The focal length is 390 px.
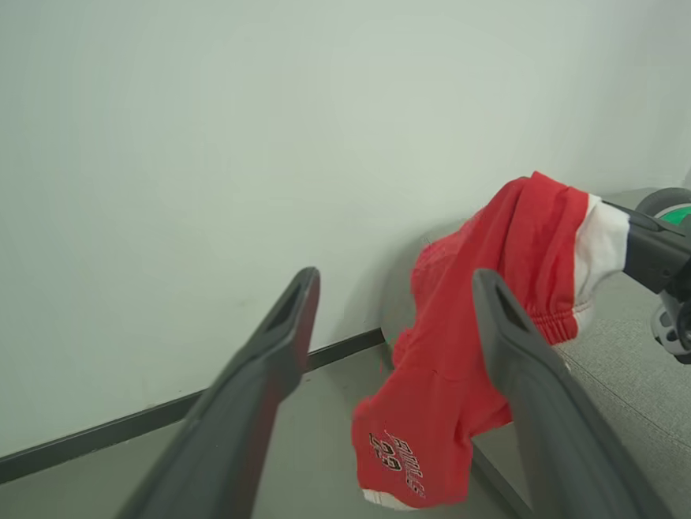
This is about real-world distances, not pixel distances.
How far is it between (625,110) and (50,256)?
1211 millimetres

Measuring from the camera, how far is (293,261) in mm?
636

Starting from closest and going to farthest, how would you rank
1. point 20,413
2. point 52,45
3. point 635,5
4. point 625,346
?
point 52,45
point 625,346
point 20,413
point 635,5

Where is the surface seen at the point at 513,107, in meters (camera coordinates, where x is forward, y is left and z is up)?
(0.702, -0.324, 0.293)

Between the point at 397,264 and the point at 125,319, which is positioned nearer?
the point at 125,319

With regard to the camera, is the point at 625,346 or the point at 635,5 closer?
the point at 625,346

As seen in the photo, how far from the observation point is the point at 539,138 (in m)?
0.79

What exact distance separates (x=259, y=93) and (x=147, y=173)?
15.9cm

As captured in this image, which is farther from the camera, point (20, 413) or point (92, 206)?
point (20, 413)

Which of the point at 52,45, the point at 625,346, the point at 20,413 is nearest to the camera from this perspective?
the point at 52,45

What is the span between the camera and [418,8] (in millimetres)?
511

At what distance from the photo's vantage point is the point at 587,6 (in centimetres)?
64.3

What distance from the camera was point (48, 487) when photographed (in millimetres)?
570

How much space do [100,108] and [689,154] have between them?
1515 millimetres

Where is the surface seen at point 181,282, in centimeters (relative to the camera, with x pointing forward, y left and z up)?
(55.5, 22.4, -3.2)

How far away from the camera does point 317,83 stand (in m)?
0.50

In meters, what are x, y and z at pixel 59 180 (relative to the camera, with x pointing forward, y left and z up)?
(0.422, 0.292, 0.081)

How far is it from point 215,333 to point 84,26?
426mm

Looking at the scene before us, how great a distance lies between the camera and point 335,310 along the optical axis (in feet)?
2.49

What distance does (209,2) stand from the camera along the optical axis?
15.88 inches

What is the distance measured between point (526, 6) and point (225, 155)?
534 mm

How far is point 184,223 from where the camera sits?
514mm

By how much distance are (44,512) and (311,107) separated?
65.9 cm
